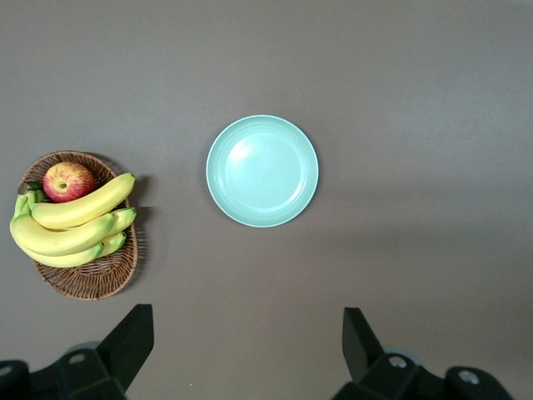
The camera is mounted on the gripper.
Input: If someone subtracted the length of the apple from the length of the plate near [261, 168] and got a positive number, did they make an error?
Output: No
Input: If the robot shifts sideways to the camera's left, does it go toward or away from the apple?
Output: Toward
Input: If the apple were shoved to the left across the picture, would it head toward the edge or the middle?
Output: The edge
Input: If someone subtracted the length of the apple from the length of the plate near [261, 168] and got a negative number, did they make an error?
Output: Yes
